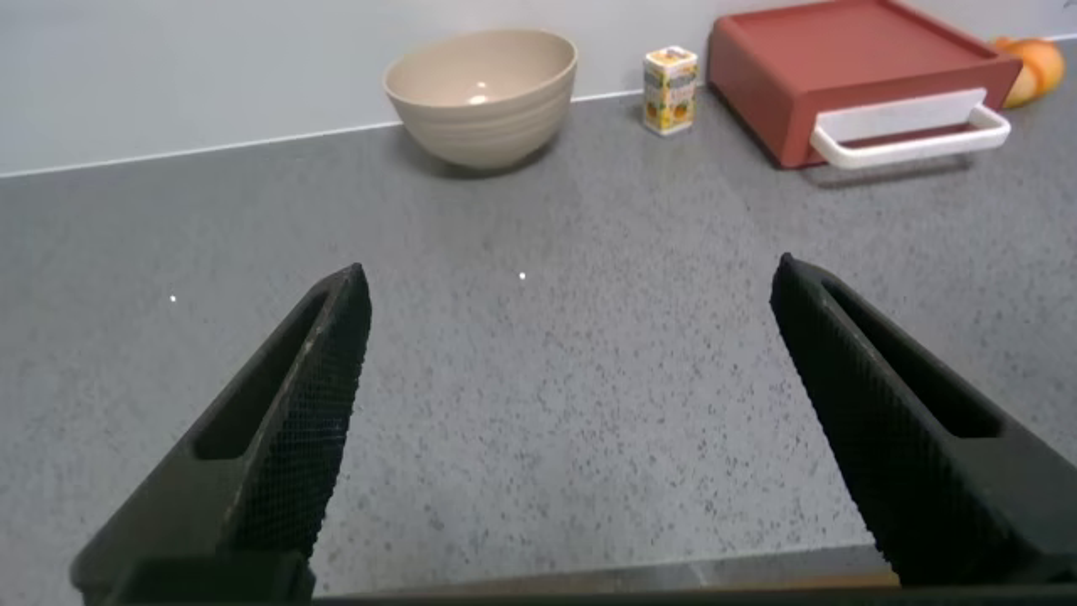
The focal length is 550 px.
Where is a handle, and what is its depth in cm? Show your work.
Pixel: (954, 108)
Endpoints: (813, 144), (1000, 116)
Size in the image = √((1000 - 813)² + (144 - 116)²) = 189 px
Physical size ≈ 15.7 cm
Depth = focal length × physical size / size in the image = 550 × 15.7 / 189 = 45.7 cm
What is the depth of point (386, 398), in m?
0.38
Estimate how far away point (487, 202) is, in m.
0.54
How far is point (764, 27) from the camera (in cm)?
60.3
